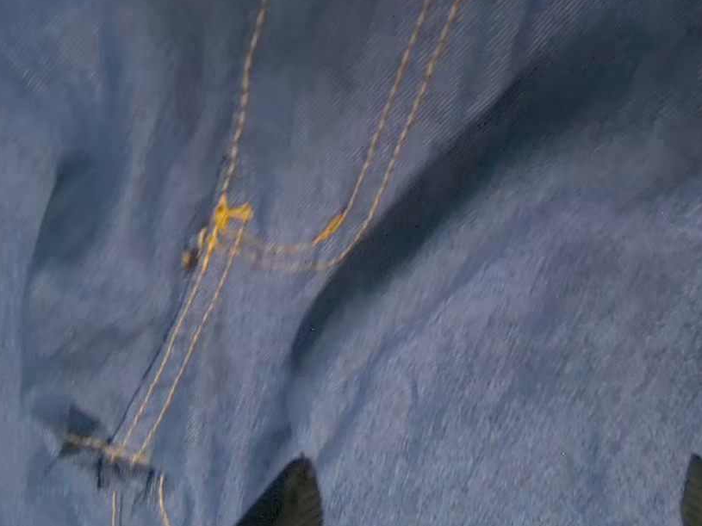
As far as I can tell, the surface at (693, 328) is five inches from the camera.
The segment joining the surface at (617, 92) and the surface at (26, 180) has a length of eight inches.
The surface at (605, 456) lies at a distance from the surface at (65, 510) of about eleven inches.
The camera depth at the surface at (507, 112) is five inches.
The surface at (693, 328) lies at a distance from the surface at (507, 112) of about three inches.
The depth of the surface at (65, 510) is fourteen inches.
The surface at (26, 180) is farther from the camera than the surface at (617, 92) by five inches.
